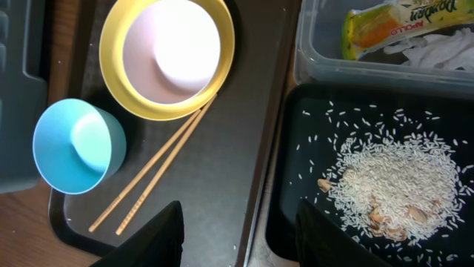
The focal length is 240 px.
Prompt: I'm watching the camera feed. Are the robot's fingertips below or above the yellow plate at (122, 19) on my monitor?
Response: below

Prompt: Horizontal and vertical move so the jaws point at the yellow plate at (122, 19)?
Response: left: 15.3 cm, then up: 7.6 cm

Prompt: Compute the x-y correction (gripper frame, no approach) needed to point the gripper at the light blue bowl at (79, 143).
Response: left: 23.0 cm, then down: 9.0 cm

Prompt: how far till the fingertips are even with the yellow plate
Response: 28.1 cm

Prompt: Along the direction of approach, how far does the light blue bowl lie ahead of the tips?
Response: 24.0 cm

